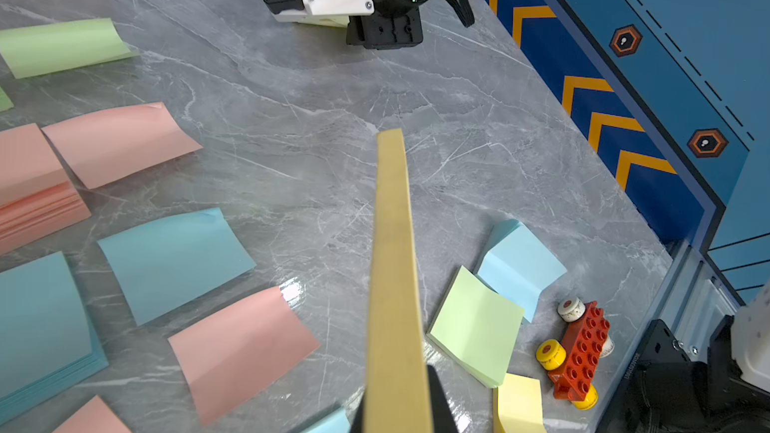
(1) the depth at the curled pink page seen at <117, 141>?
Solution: 25.9 cm
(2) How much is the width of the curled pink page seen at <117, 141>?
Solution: 5.0 cm
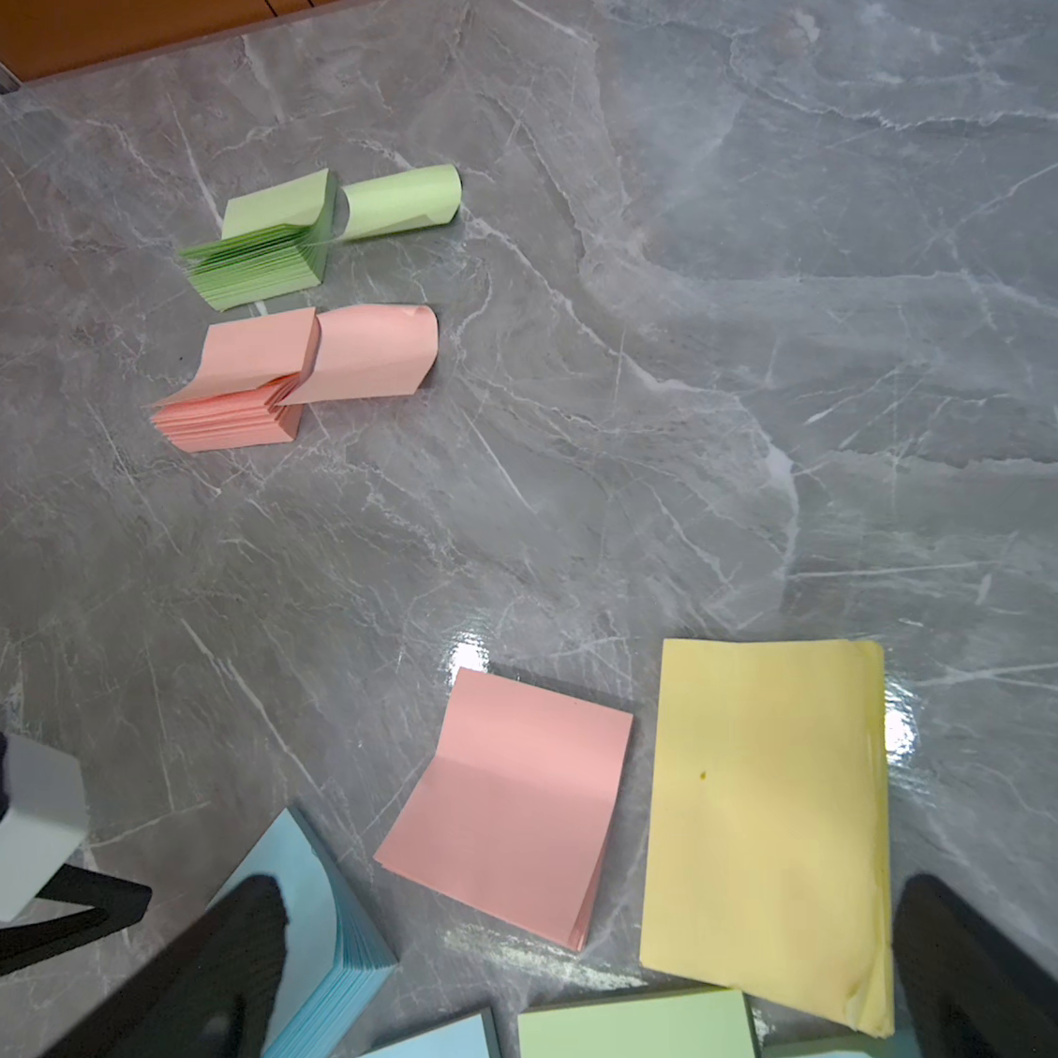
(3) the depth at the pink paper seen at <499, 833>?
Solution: 22.9 cm
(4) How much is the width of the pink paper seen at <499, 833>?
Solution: 7.5 cm
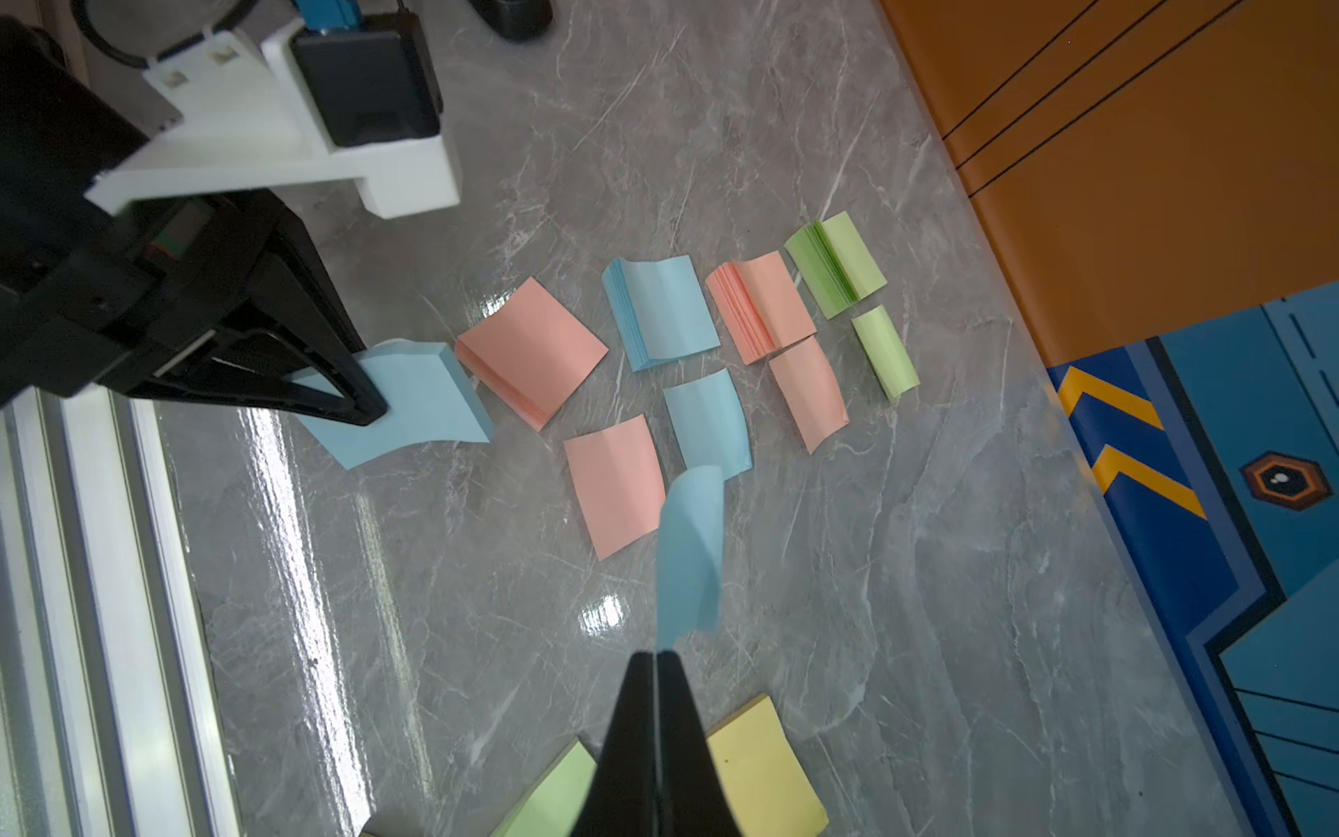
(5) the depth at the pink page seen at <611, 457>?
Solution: 33.1 cm
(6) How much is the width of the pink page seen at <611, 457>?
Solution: 6.4 cm
